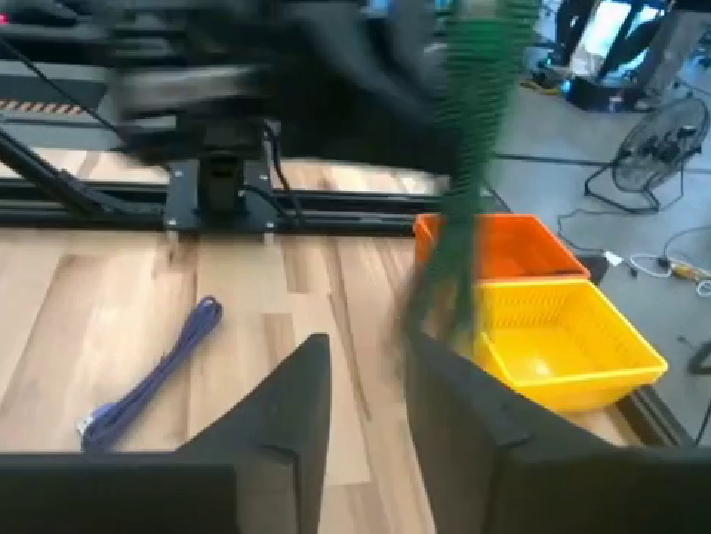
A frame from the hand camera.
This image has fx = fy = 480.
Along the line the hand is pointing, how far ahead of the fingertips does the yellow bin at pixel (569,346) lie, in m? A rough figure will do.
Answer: About 0.33 meters.
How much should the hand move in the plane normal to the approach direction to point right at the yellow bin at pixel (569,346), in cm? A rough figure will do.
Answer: Right by 23 centimeters, down by 18 centimeters.
